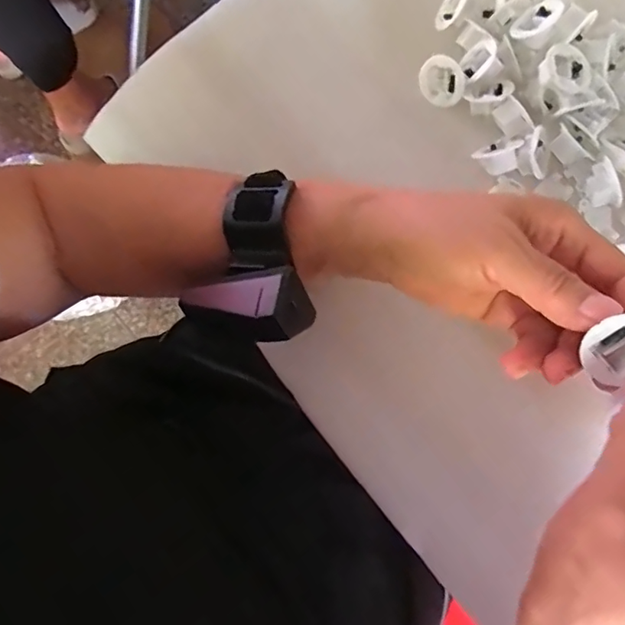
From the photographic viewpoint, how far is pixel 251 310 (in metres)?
0.246

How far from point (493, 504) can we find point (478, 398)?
0.063 m

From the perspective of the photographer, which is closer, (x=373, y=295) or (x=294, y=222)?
(x=294, y=222)

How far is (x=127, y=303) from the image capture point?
1075 millimetres

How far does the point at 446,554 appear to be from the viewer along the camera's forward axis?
0.302 meters

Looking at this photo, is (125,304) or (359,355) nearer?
(359,355)

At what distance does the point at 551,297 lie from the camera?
0.212 metres

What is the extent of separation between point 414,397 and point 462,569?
0.102 m

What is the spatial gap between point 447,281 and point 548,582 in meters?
0.132

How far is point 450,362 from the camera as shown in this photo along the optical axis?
0.328 m

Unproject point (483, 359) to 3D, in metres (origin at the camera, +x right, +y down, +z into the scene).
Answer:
(0.111, 0.030, 0.323)

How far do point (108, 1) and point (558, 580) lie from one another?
141.2 centimetres

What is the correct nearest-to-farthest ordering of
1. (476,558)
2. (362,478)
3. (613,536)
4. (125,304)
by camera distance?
(613,536) → (476,558) → (362,478) → (125,304)

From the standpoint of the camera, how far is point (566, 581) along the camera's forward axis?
179 millimetres

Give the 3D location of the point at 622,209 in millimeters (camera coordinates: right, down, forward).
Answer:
(200, -67, 314)

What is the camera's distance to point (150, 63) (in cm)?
34.5

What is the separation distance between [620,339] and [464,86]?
7.88 inches

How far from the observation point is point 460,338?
0.327 meters

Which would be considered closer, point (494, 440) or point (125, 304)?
point (494, 440)

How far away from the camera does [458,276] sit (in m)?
0.238

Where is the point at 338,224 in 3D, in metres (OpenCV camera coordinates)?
(0.014, -0.045, 0.259)

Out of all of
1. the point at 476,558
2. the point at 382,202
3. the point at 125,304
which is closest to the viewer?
the point at 382,202

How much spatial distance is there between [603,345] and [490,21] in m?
0.247
